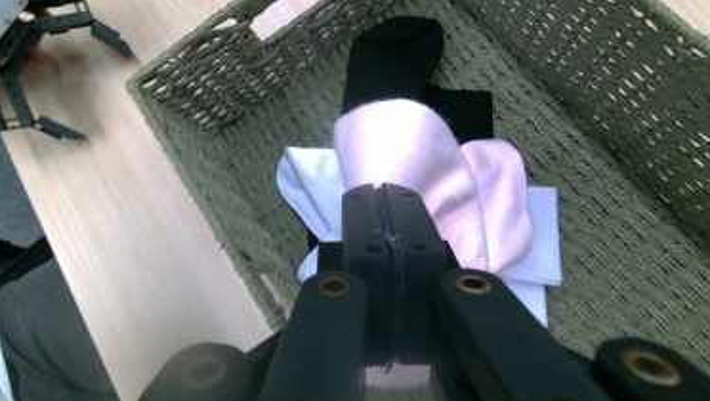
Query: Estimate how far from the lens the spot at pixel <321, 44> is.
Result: roughly 13.7 inches
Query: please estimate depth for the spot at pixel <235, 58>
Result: roughly 11.7 inches
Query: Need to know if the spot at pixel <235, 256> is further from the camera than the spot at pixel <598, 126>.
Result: no
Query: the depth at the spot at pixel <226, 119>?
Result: roughly 13.8 inches
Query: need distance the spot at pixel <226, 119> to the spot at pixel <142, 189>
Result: roughly 4.3 inches
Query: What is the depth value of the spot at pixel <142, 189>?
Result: roughly 14.8 inches
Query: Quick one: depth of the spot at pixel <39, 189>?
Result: roughly 15.6 inches
